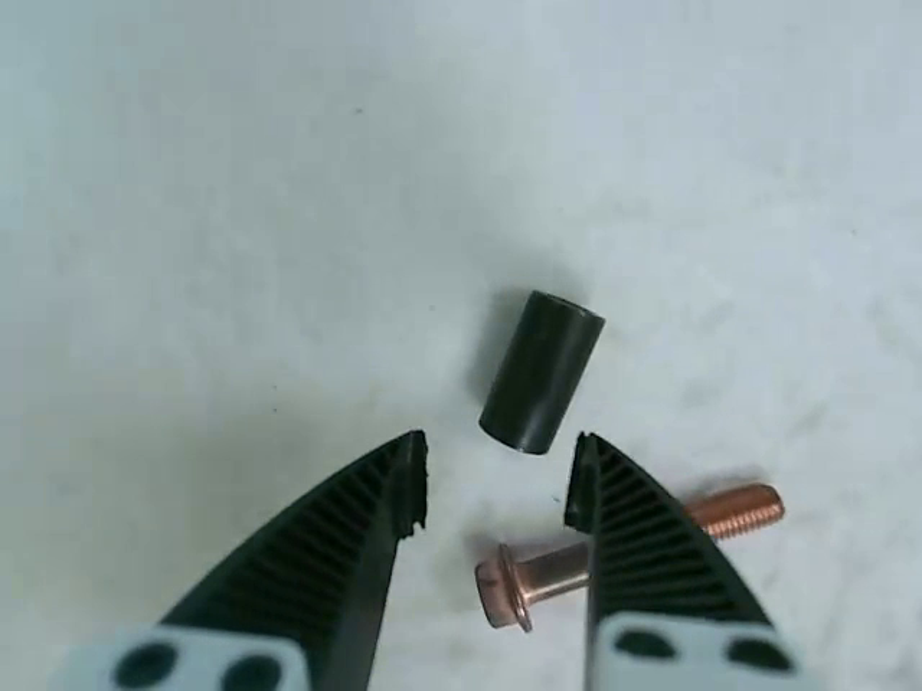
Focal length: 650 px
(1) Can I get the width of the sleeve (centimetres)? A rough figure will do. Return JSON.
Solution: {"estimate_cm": 2}
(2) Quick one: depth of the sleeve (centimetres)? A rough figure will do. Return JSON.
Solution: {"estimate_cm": 15}
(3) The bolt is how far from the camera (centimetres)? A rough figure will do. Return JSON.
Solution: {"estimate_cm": 16}
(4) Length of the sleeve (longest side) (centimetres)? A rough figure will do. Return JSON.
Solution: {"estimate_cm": 4}
